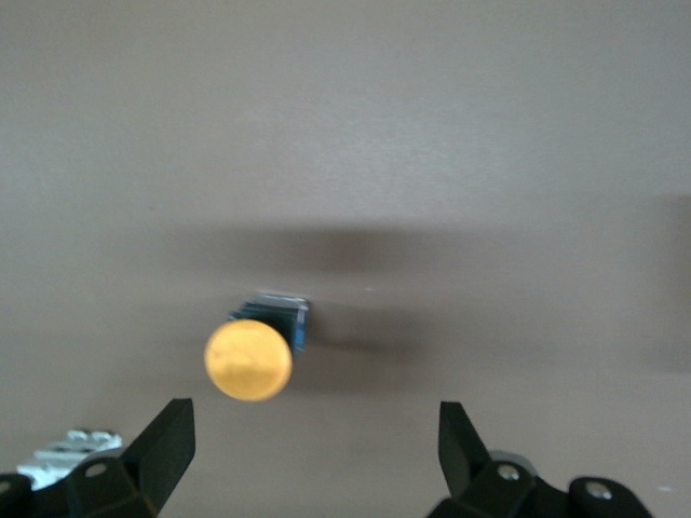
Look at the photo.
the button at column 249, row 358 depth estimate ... 7.4 inches
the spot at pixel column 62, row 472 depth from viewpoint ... 9.4 inches
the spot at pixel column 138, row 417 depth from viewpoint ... 11.0 inches
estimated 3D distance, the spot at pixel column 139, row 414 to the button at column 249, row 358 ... 5.7 inches
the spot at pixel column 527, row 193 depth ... 9.9 inches
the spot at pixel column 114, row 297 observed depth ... 10.6 inches
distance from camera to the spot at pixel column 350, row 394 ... 10.7 inches
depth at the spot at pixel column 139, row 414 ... 11.0 inches
